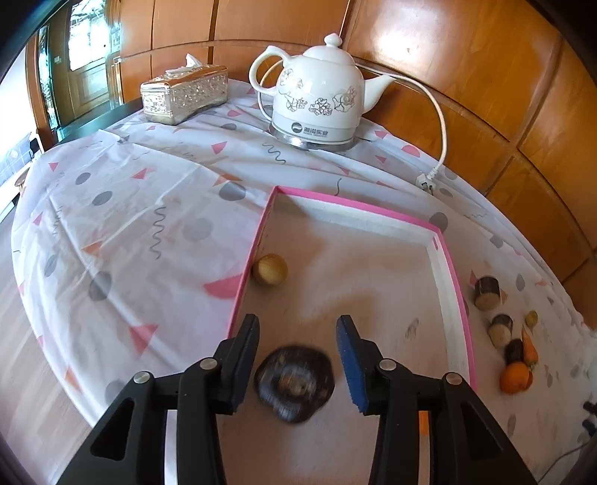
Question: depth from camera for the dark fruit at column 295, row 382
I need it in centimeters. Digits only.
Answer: 11.5

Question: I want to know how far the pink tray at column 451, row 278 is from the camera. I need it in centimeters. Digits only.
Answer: 18.6

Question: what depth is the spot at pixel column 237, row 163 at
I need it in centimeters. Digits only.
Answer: 26.9

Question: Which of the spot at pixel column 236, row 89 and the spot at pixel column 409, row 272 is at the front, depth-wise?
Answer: spot at pixel column 409, row 272

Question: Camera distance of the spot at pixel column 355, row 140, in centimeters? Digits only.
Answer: 38.0

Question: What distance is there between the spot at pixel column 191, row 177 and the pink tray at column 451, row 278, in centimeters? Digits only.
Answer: 30.5

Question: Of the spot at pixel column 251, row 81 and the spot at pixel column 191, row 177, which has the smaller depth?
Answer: spot at pixel column 191, row 177

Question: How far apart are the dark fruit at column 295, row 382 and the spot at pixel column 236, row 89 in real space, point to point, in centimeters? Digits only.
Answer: 60.9

